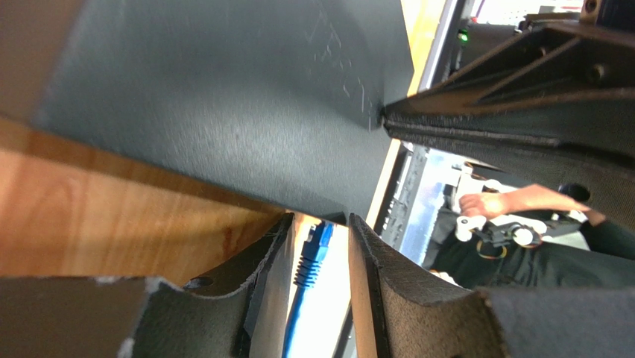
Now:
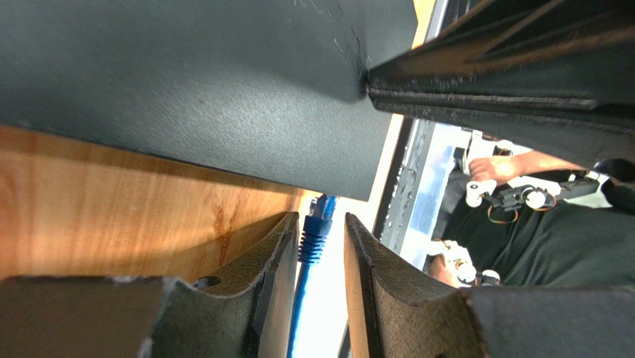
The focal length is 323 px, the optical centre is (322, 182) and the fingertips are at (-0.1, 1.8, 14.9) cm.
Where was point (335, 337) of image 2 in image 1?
out of view
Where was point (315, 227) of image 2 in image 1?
[312, 253]
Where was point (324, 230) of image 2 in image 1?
[320, 256]
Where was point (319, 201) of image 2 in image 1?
[317, 229]
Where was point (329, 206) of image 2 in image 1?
[326, 234]
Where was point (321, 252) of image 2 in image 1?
[316, 277]
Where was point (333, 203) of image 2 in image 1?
[330, 231]
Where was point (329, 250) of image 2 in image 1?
[324, 273]
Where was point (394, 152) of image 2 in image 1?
[387, 187]
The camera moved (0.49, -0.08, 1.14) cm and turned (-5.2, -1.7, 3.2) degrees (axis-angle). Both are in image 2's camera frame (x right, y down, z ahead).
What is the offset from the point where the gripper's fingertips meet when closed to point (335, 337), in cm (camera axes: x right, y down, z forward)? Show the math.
In image 1: out of view, so can't triangulate
Depth ≈ 27.7 cm
Right of the camera = (x - centre x) * depth / focal length = (335 - 322) * 27.7 / 323 = 1.1 cm
Down from the camera = (y - centre y) * depth / focal length = (337 - 182) * 27.7 / 323 = 13.3 cm
Offset = (right, down, depth) - fingertips = (1.1, 13.3, 27.7) - (-0.1, 1.8, 14.9) = (1.2, 11.5, 12.8) cm
If I closed now, would that point be between the fingertips? no
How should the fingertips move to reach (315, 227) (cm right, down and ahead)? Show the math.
In image 1: (312, 253)
Lens distortion: small
Without the rotation = (312, 253) rotated by (5.2, 1.7, -3.2) degrees = (325, 223)
Parallax in x = 325 - 315 = 10 px
Pixels from centre = 325 - 322 = 3 px
Depth = (focal length * move right - pixels from centre * move ahead) / parallax = (323 * 0.49 - 3 * 1.14) / 10 = (158.27 - 3.42) / 10 = 154.85 / 10 = 15.5 cm
Right of the camera = (x - centre x) * depth / focal length = (315 - 322) * 15.5 / 323 = -0.3 cm
Down from the camera = (y - centre y) * depth / focal length = (227 - 182) * 15.5 / 323 = 2.2 cm
Offset = (right, down, depth) - fingertips = (-0.3, 2.2, 15.5) - (-0.1, 1.8, 14.9) = (-0.2, 0.4, 0.6) cm
If I closed now, would that point be between the fingertips? yes
